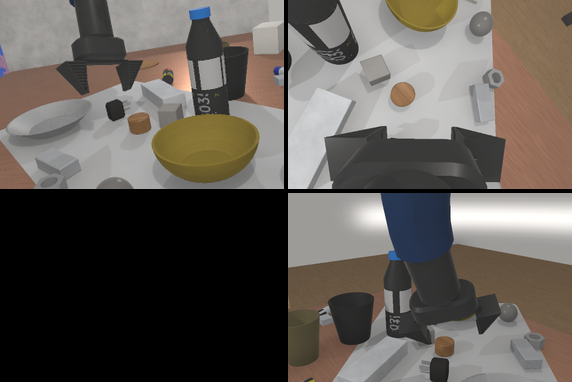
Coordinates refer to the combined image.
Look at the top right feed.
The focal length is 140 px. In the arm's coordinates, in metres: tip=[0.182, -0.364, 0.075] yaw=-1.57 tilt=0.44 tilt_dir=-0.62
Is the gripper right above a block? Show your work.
Block: at (482, 102)
Going straight down, the gripper lands at: (410, 128)
Offset right in the picture ~ 0.118 m
Offset up in the picture ~ 0.043 m
Picture right, in the arm's axes = (cos(yaw), sin(yaw)) = (cos(-1.57), sin(-1.57)) = (0.001, -1.000)
Picture up, in the arm's axes = (-sin(yaw), cos(yaw)) = (1.000, 0.001)
Move = offset right * picture right + offset up * picture up = 0.118 * (0.001, -1.000) + 0.043 * (1.000, 0.001) = (0.043, -0.118) m
New position = tip + move = (0.182, -0.364) + (0.043, -0.118) = (0.225, -0.482) m
Length of the move = sqrt(0.043**2 + (-0.118)**2) = 0.126 m
Lined up (within 0.02 m)? 0.126 >= 0.02, so no
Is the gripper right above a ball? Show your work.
Ball: at (481, 23)
Going straight down, the gripper lands at: (410, 128)
Offset right in the picture ~ 0.112 m
Offset up in the picture ~ 0.178 m
Picture right, in the arm's axes = (cos(yaw), sin(yaw)) = (cos(-1.57), sin(-1.57)) = (0.001, -1.000)
Picture up, in the arm's axes = (-sin(yaw), cos(yaw)) = (1.000, 0.001)
Move = offset right * picture right + offset up * picture up = 0.112 * (0.001, -1.000) + 0.178 * (1.000, 0.001) = (0.178, -0.112) m
New position = tip + move = (0.182, -0.364) + (0.178, -0.112) = (0.360, -0.476) m
Length of the move = sqrt(0.178**2 + (-0.112)**2) = 0.210 m
Lined up (within 0.02 m)? 0.210 >= 0.02, so no
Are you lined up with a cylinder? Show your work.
Cylinder: at (402, 94)
Going straight down, the gripper lands at: (410, 128)
Offset right in the picture ~ -0.017 m
Offset up in the picture ~ 0.051 m
Picture right, in the arm's axes = (cos(yaw), sin(yaw)) = (cos(-1.57), sin(-1.57)) = (0.001, -1.000)
Picture up, in the arm's axes = (-sin(yaw), cos(yaw)) = (1.000, 0.001)
Move = offset right * picture right + offset up * picture up = -0.017 * (0.001, -1.000) + 0.051 * (1.000, 0.001) = (0.051, 0.017) m
New position = tip + move = (0.182, -0.364) + (0.051, 0.017) = (0.233, -0.347) m
Length of the move = sqrt(0.051**2 + 0.017**2) = 0.054 m
Lined up (within 0.02 m)? 0.054 >= 0.02, so no
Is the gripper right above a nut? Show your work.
Nut: at (496, 76)
Going straight down, the gripper lands at: (410, 128)
Offset right in the picture ~ 0.162 m
Offset up in the picture ~ 0.095 m
Picture right, in the arm's axes = (cos(yaw), sin(yaw)) = (cos(-1.57), sin(-1.57)) = (0.001, -1.000)
Picture up, in the arm's axes = (-sin(yaw), cos(yaw)) = (1.000, 0.001)
Move = offset right * picture right + offset up * picture up = 0.162 * (0.001, -1.000) + 0.095 * (1.000, 0.001) = (0.095, -0.162) m
New position = tip + move = (0.182, -0.364) + (0.095, -0.162) = (0.277, -0.526) m
Length of the move = sqrt(0.095**2 + (-0.162)**2) = 0.188 m
Lined up (within 0.02 m)? 0.188 >= 0.02, so no
